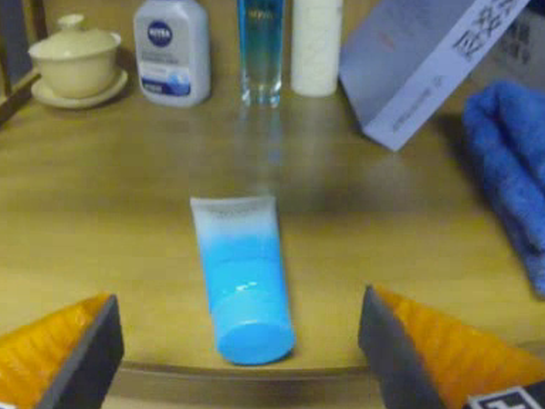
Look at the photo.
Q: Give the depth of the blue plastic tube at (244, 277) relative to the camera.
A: Around 18.9 cm
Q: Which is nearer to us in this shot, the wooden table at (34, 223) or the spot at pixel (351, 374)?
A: The spot at pixel (351, 374)
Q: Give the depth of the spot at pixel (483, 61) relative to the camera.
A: Around 41.0 cm
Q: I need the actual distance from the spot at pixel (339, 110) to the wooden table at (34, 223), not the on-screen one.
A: Around 25.5 cm
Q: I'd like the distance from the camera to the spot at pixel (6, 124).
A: Around 33.6 cm
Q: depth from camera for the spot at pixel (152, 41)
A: Around 33.8 cm
